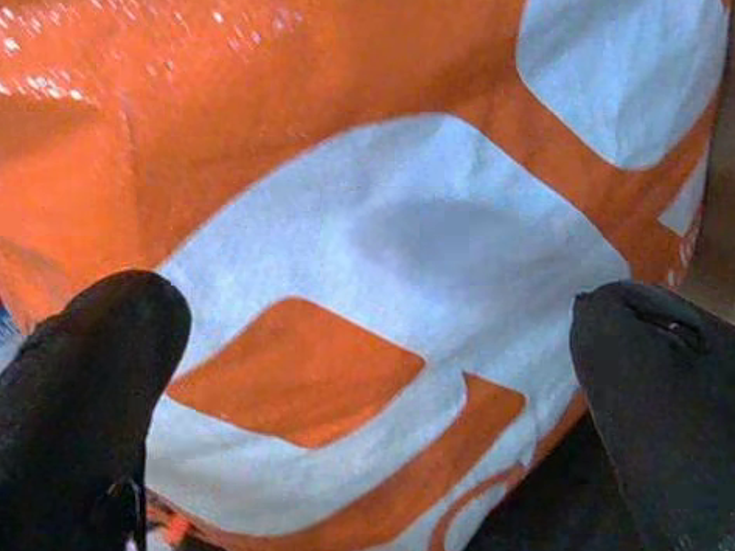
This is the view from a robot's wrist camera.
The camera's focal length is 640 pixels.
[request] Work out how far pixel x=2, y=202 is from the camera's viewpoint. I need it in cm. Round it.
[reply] 15
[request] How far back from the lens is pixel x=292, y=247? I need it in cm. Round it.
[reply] 17
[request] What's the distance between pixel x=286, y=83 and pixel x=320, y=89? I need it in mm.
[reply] 9
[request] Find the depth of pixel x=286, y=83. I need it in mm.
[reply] 141
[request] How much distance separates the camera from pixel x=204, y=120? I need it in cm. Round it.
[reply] 14
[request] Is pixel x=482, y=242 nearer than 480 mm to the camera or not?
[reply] Yes
